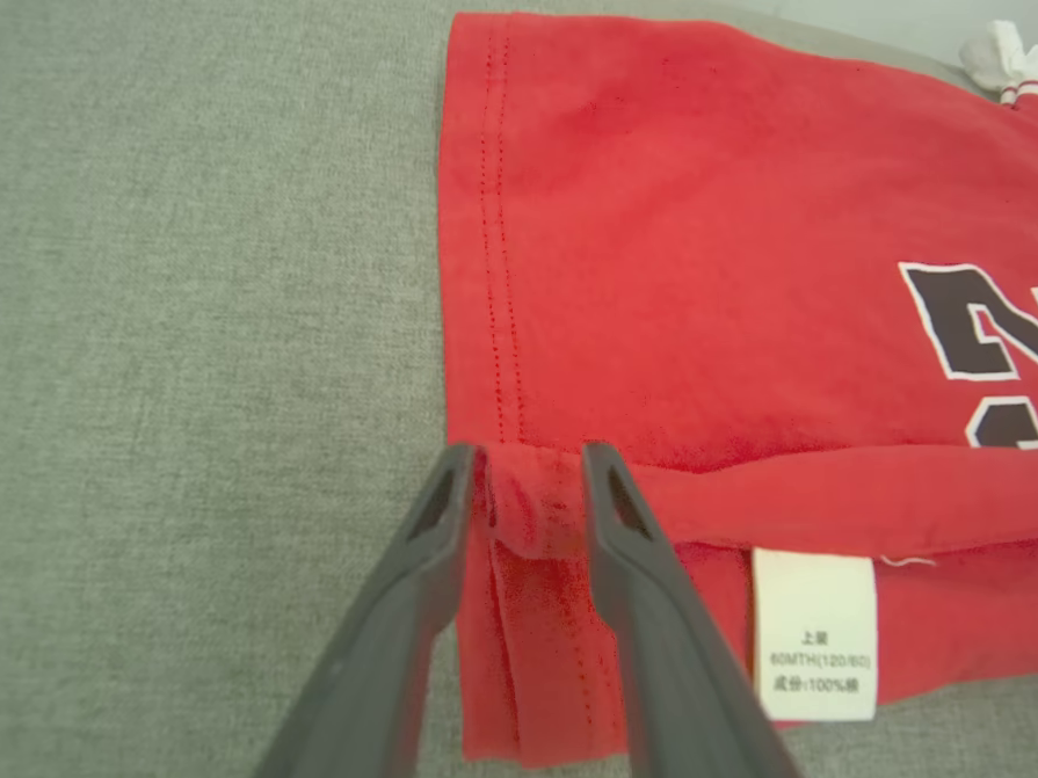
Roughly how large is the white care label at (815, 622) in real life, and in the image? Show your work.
True span ≈ 3.0 cm
Edges: (815, 554), (815, 721)
Span in the image = 721 − 554 = 167 px
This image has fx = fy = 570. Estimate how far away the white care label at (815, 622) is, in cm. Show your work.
Depth = focal length × true span / span in the image = 570 × 3.0 / 167 = 10.2 cm
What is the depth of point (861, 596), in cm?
10.9
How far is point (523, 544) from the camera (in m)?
0.11
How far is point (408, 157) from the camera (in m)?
0.15
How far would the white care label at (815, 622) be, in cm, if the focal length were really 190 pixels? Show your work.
Depth = focal length × true span / span in the image = 190 × 3.0 / 167 = 3.4 cm
